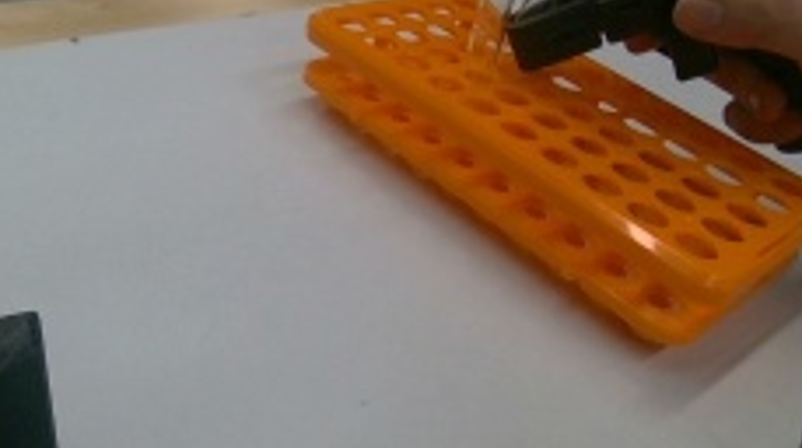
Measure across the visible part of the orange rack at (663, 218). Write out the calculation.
Real size ≈ 24.4 cm
Edges: (309, 19), (764, 282)
Size in the image = √((764 − 309)² + (282 − 19)²) = 526 px
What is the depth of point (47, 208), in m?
0.311
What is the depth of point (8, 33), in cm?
45.5
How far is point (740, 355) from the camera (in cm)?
32.5
